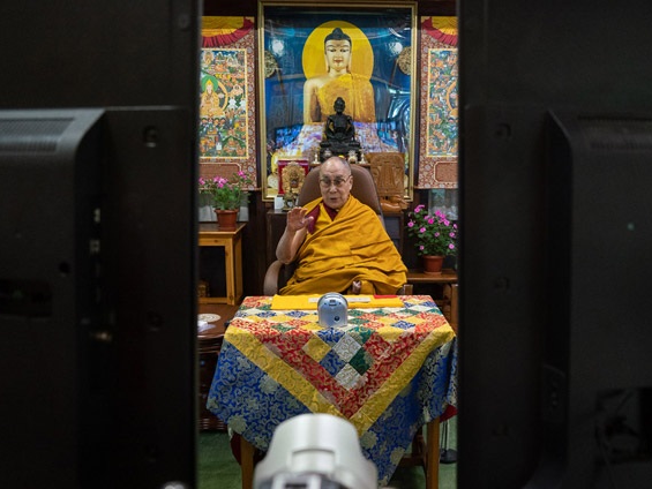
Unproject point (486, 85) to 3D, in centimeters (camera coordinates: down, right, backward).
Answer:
(-12, 12, -51)

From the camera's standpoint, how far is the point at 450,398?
2119mm

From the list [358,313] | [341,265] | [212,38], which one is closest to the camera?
[358,313]

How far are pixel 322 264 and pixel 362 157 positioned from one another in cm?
161

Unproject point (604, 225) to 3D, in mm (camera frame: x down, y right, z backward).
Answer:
(-14, 201, -485)

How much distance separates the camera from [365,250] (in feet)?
10.3

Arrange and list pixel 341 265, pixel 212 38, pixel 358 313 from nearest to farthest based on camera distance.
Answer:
1. pixel 358 313
2. pixel 341 265
3. pixel 212 38

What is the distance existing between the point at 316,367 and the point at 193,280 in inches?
64.5

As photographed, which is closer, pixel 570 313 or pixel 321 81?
pixel 570 313

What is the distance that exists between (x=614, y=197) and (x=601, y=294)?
71mm

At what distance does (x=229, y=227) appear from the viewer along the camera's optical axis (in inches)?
175

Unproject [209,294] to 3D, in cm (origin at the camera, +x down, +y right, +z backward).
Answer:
(35, -80, -474)

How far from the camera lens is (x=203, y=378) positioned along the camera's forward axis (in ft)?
9.17

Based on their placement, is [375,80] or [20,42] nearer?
[20,42]

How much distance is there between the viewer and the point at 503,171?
516mm

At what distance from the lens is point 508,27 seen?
50 centimetres

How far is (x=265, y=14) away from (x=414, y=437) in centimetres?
310

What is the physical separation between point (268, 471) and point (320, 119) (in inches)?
167

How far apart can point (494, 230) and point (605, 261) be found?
0.08m

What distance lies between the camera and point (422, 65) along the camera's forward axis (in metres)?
4.52

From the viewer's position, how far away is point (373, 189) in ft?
11.3

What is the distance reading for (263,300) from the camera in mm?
2665

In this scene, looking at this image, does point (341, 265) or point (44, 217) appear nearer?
point (44, 217)
